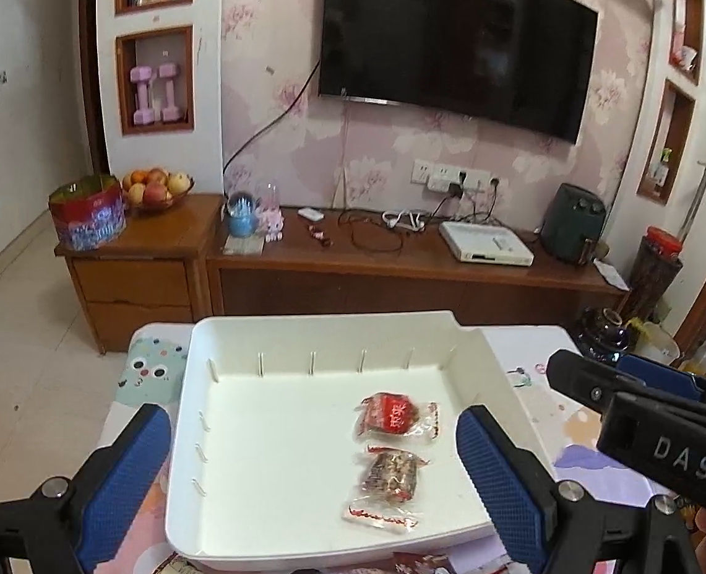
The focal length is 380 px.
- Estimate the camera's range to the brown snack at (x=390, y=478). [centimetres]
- About 31.1 centimetres.
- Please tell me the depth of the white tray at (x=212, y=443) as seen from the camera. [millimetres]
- About 343 millimetres.
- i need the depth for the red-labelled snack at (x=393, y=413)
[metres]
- About 0.373 metres.
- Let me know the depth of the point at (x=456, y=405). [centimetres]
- About 42.5 centimetres.
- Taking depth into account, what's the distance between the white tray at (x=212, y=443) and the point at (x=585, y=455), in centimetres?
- About 44.0 centimetres.
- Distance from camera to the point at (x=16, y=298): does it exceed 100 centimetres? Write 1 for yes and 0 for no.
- 1
